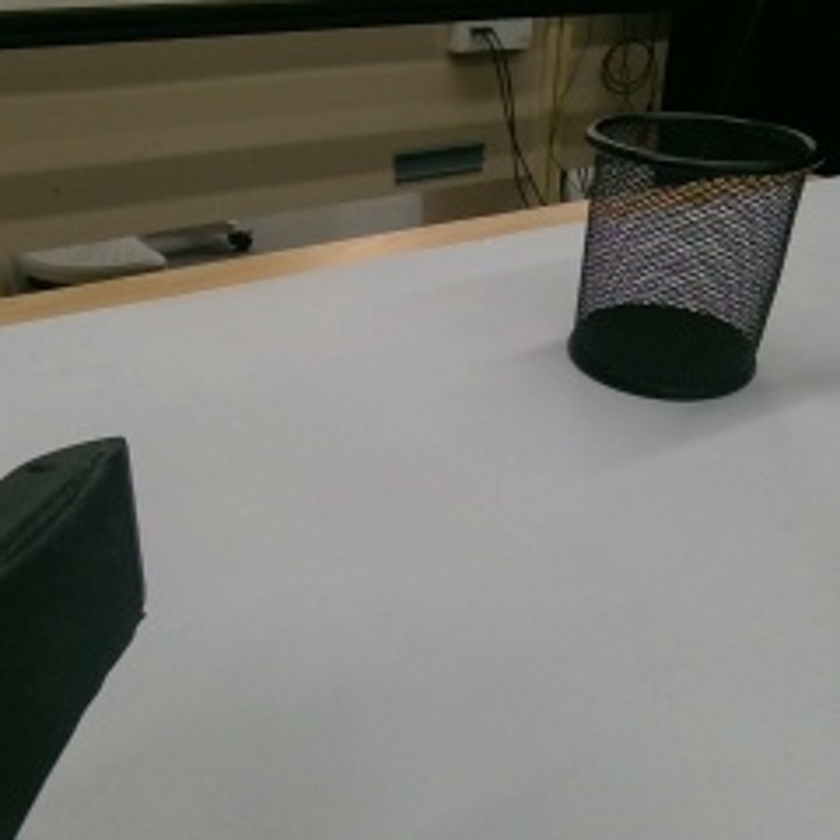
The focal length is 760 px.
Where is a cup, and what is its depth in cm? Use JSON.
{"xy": [691, 246], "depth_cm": 28.1}
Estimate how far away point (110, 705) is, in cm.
19.0
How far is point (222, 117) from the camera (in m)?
1.349
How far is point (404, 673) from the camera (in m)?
0.198
